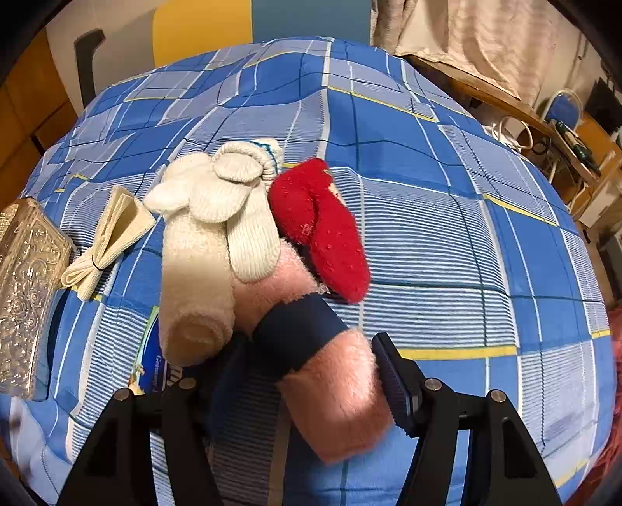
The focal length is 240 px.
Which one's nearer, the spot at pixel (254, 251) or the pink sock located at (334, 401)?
the pink sock located at (334, 401)

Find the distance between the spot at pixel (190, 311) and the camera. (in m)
0.082 metres

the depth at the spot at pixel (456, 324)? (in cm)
13.8 centimetres

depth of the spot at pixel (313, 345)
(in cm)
10.1 centimetres

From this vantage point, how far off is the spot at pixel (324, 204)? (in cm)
13.0 centimetres

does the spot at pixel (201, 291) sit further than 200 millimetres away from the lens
no

